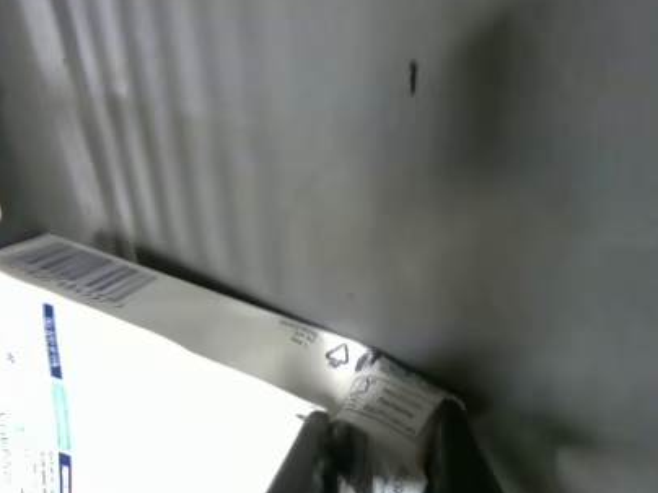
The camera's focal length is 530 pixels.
Q1. Tell me how far into the scene the spot at (409, 2) sits, measured from the camera.
A1. 7.2 cm

Q2. Can you tell me whether the spot at (347, 441) or the spot at (642, 212) is closer to the camera?
A2. the spot at (642, 212)

Q3. How far away does the spot at (344, 56) sit from the point where this was shot?
A3. 8.2 cm

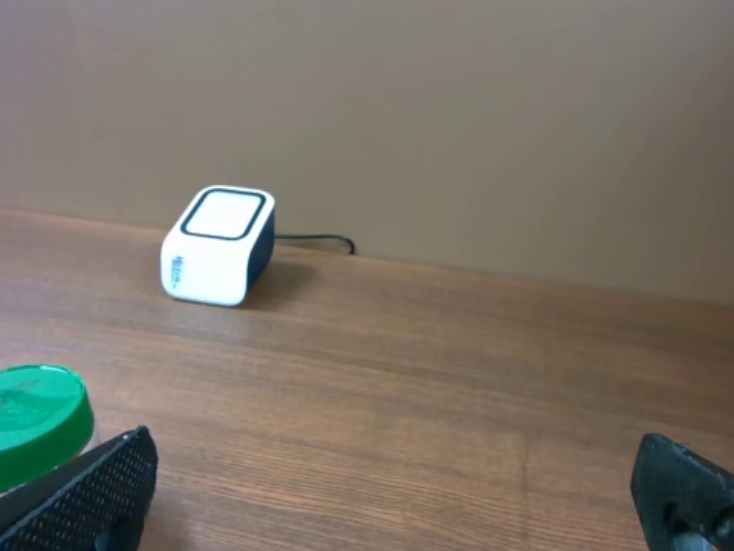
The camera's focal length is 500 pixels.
Q4. Tell me how far into the scene the spot at (246, 449) sits, measured from the camera.
A4. 33.6 cm

Q5. Can you tell me whether the spot at (51, 476) or the spot at (600, 35) is closer to the camera?
A5. the spot at (51, 476)

Q6. How far away does the spot at (58, 210) sit from the point where this was shot?
A6. 70.0 cm

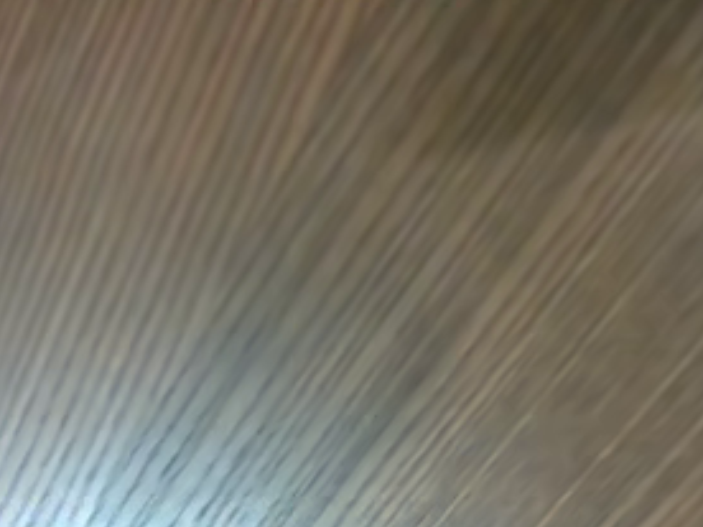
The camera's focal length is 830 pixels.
Q7. Tell me how far into the scene the spot at (332, 192) sits, measured from the camera.
A7. 15.4 cm

Q8. Can you tell me whether the spot at (64, 500) or the spot at (627, 406) is closer to the camera?
A8. the spot at (627, 406)

Q9. How far away does the spot at (536, 492) sit from the point where this was shot?
A9. 15.9 cm

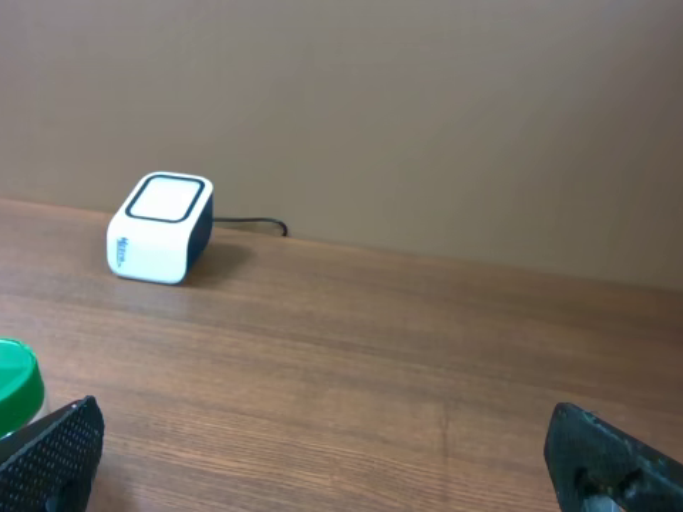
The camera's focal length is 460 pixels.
Q10. Tell me how far into the scene the spot at (436, 41) sits, measured from the camera.
A10. 52.0 cm

Q11. How far away does the spot at (595, 330) sit from the point where this was shot?
A11. 50.5 cm

